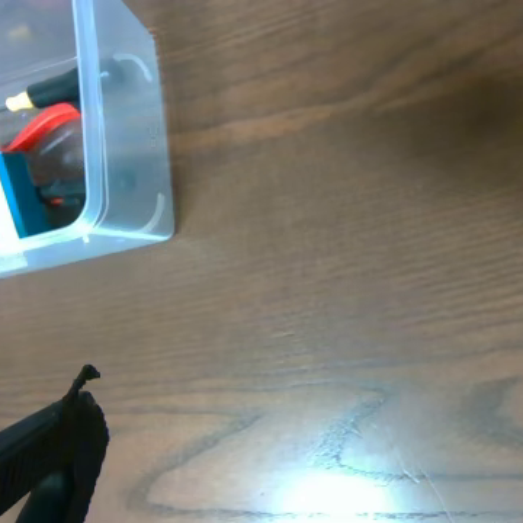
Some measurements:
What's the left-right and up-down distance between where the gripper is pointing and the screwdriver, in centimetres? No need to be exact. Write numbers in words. twenty centimetres to the left, four centimetres up
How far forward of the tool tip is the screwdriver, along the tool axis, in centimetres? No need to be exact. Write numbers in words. twenty-nine centimetres
